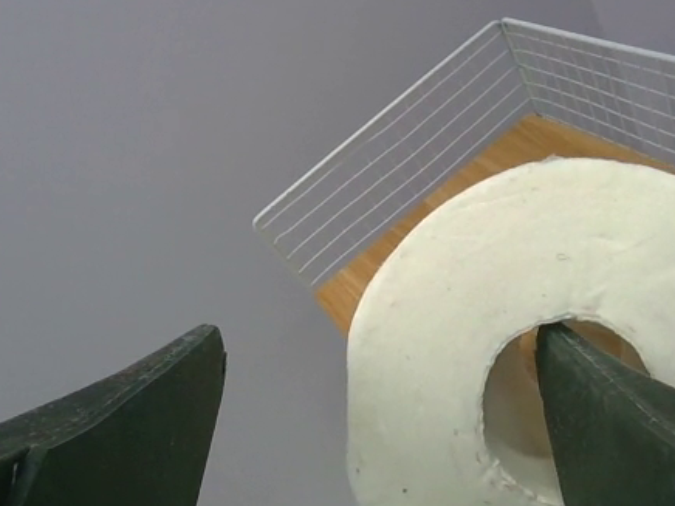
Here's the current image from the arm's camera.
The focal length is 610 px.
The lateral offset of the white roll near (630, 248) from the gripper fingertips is 5.4 cm right.
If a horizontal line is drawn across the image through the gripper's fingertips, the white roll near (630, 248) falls above it.
